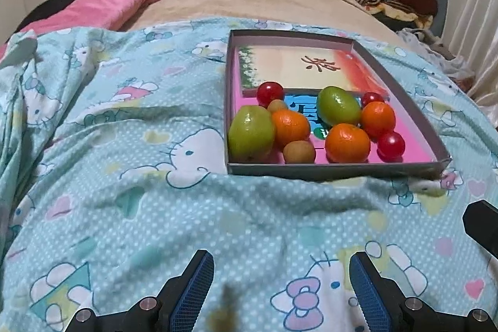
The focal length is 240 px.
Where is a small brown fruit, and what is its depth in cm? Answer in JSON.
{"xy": [299, 152], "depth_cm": 20.0}
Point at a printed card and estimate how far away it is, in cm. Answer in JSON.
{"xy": [308, 65], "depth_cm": 31.5}
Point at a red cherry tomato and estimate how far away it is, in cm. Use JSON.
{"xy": [390, 145], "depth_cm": 22.3}
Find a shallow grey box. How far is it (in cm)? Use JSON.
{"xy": [328, 170], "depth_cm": 18.7}
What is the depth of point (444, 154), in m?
0.221
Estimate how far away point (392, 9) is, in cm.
116.9
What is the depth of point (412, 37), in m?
1.146
